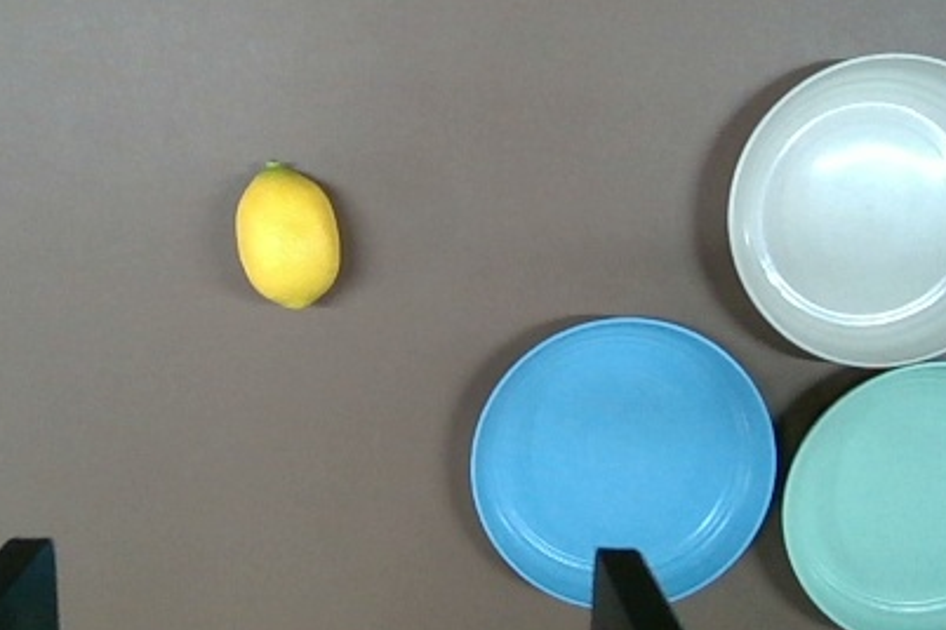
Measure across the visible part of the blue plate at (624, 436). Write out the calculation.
True span ~ 19.8 cm
Opposite edges: (471, 471), (776, 448)
Apparent span = sqrt((776 - 471)**2 + (471 - 448)**2) = 306 px
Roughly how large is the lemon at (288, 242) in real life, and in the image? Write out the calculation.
True span ~ 9.1 cm
Opposite edges: (277, 162), (297, 306)
Apparent span = sqrt((297 - 277)**2 + (306 - 162)**2) = 145 px
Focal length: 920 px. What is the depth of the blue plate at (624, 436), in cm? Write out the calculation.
Distance from the camera = focal length * true span / apparent span = 920 * 19.8 / 306 = 59.5 cm
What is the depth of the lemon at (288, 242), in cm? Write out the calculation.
Distance from the camera = focal length * true span / apparent span = 920 * 9.1 / 145 = 57.7 cm
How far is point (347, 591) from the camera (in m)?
0.634
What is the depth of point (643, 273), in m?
0.603
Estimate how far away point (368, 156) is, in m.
0.600
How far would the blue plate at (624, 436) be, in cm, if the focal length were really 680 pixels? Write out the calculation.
Distance from the camera = focal length * true span / apparent span = 680 * 19.8 / 306 = 44.0 cm
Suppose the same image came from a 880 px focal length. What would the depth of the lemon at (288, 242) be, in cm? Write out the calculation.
Distance from the camera = focal length * true span / apparent span = 880 * 9.1 / 145 = 55.2 cm
